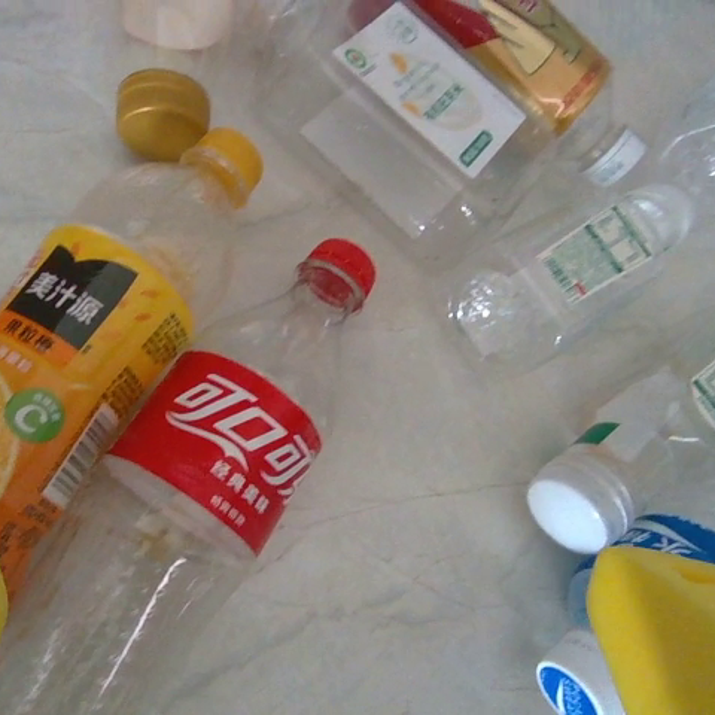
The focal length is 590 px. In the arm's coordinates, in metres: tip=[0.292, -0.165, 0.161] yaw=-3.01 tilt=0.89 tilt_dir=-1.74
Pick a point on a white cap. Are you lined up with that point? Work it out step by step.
White cap: pixel (578, 498)
Spot straight below the gripper: (182, 587)
Gap right in the image ≈ 0.162 m
Gap up in the image ≈ 0.033 m
Image right, in the arm's axes = (cos(yaw), sin(yaw)) = (cos(-3.01), sin(-3.01)) = (-0.991, -0.131)
Image up, in the arm's axes = (-sin(yaw), cos(yaw)) = (0.131, -0.991)
Move = gap right × image right + gap up × image up = 0.162 × (-0.991, -0.131) + 0.033 × (0.131, -0.991) = (-0.156, -0.054) m
Goal = tip + move = (0.292, -0.165) + (-0.156, -0.054) = (0.136, -0.219) m
Distance to move = √((-0.156)² + (-0.054)²) = 0.165 m
Lined up (within 0.02 m)? 0.165 ≥ 0.02, so no
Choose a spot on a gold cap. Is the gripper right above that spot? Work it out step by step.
Gold cap: pixel (161, 105)
Spot straight below the gripper: (182, 587)
Gap right in the image ≈ -0.020 m
Gap up in the image ≈ 0.182 m
Image right, in the arm's axes = (cos(yaw), sin(yaw)) = (cos(-3.01), sin(-3.01)) = (-0.991, -0.131)
Image up, in the arm's axes = (-sin(yaw), cos(yaw)) = (0.131, -0.991)
Move = gap right × image right + gap up × image up = -0.020 × (-0.991, -0.131) + 0.182 × (0.131, -0.991) = (0.044, -0.178) m
Goal = tip + move = (0.292, -0.165) + (0.044, -0.178) = (0.336, -0.343) m
Distance to move = √(0.044² + (-0.178)²) = 0.183 m
Lined up (within 0.02 m)? 0.183 ≥ 0.02, so no
